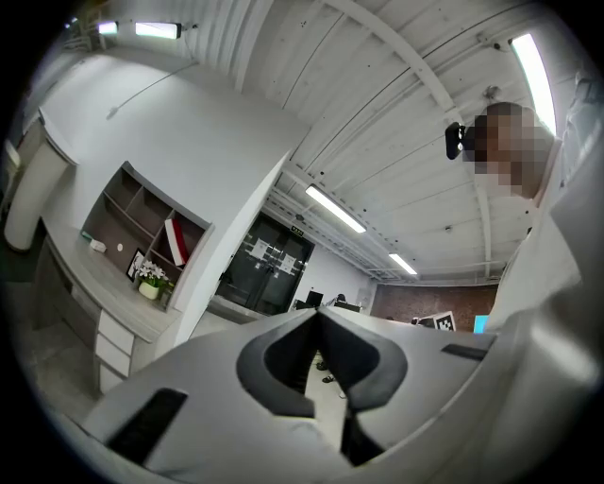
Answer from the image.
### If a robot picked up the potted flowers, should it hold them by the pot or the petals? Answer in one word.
Pot

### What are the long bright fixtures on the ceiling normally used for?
Lighting the room

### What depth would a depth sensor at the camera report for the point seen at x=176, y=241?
Roughly 0.62 metres.

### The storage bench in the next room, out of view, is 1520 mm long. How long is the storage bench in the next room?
The storage bench is 1520 mm long.

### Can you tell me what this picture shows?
A fisheye view of an indoor workspace with a gripper in the foreground, a desk with shelves and a potted plant on the left, dark doors at the back, and a person with a blurred face on the right.

